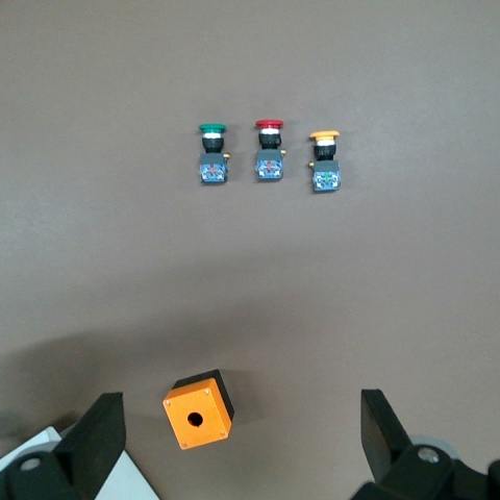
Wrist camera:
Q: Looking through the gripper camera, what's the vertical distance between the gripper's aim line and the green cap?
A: 180 mm up
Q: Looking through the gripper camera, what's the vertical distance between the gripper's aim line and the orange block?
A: 197 mm down
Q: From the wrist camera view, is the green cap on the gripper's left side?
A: yes
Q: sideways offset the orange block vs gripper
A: 83 mm to the left
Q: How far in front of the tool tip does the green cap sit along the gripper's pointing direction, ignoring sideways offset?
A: roughly 393 mm
